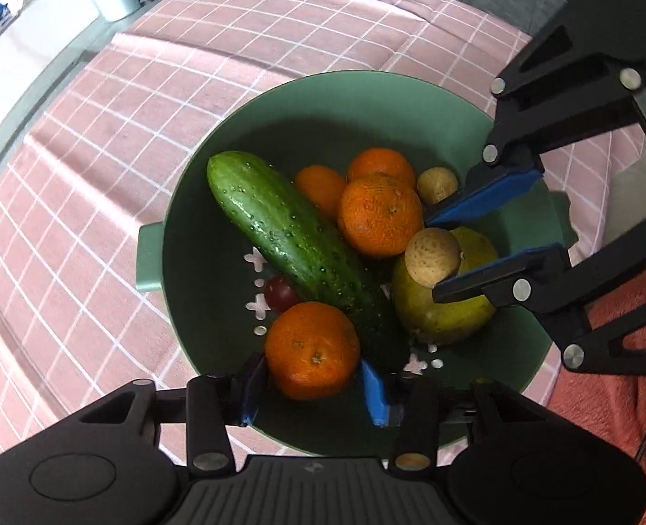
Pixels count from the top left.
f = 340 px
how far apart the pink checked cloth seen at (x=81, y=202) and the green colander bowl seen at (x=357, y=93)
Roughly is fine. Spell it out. Twenty-five centimetres
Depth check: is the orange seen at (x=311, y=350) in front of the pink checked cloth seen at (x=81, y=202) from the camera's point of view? Yes
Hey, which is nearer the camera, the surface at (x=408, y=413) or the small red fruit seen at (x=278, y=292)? The surface at (x=408, y=413)
